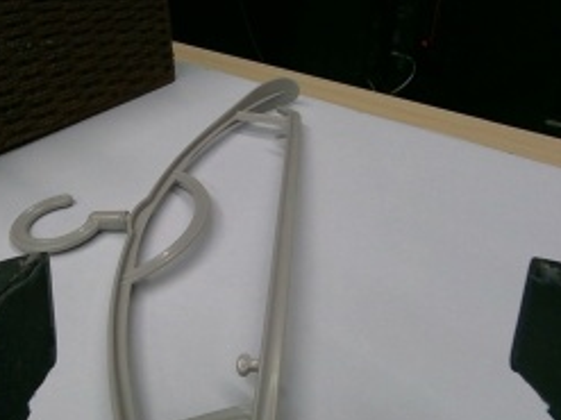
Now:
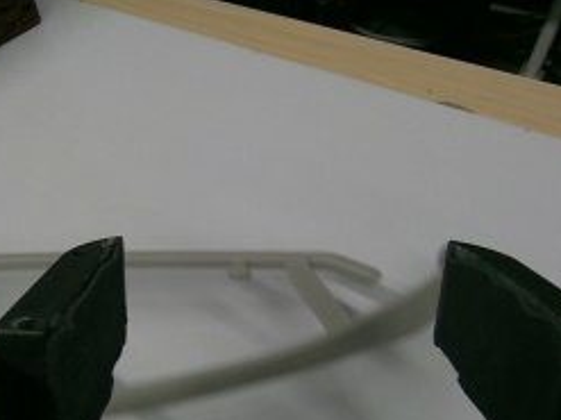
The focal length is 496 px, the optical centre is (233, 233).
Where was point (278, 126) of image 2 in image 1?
[384, 164]
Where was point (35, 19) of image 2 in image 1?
[171, 77]
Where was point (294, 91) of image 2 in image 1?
[395, 141]
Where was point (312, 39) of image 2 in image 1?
[403, 109]
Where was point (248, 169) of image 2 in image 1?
[361, 192]
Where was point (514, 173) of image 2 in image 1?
out of view
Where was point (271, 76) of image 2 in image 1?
[374, 129]
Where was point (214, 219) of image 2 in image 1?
[336, 224]
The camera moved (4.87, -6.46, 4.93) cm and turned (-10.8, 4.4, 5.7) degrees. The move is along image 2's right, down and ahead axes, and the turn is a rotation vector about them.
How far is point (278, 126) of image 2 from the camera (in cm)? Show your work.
In image 1: (384, 164)
Lens distortion: small
Corrected for the turn = (384, 164) rotated by (10.8, -4.4, -5.7) degrees = (337, 54)
Parallax in y = 54 - 126 = -72 px
Pixels from centre = 54 - 233 = -179 px
Depth = (focal length * move down - pixels from centre * move ahead) / parallax = (496 * (-6.46) - (-179) * 4.93) / (-72) = (-3204.16 - (-882.47)) / (-72) = -2321.69 / (-72) = 32.2 cm
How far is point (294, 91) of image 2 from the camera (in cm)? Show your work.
In image 1: (395, 141)
Lens distortion: small
Corrected for the turn = (395, 141) rotated by (10.8, -4.4, -5.7) degrees = (347, 28)
Parallax in y = 28 - 91 = -63 px
Pixels from centre = 28 - 233 = -205 px
Depth = (focal length * move down - pixels from centre * move ahead) / parallax = (496 * (-6.46) - (-205) * 4.93) / (-63) = (-3204.16 - (-1010.65)) / (-63) = -2193.51 / (-63) = 34.8 cm
